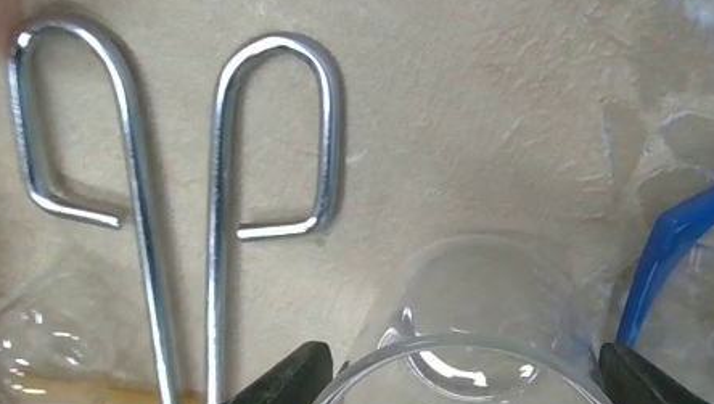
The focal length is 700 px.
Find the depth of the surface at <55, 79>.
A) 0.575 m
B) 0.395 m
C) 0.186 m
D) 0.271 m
C)
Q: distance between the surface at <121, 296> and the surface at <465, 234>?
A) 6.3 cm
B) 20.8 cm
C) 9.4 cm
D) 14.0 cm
C)
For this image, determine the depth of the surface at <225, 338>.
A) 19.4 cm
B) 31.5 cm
A)
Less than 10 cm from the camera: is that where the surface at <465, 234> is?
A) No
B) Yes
A)
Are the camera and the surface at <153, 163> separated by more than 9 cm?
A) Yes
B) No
A)
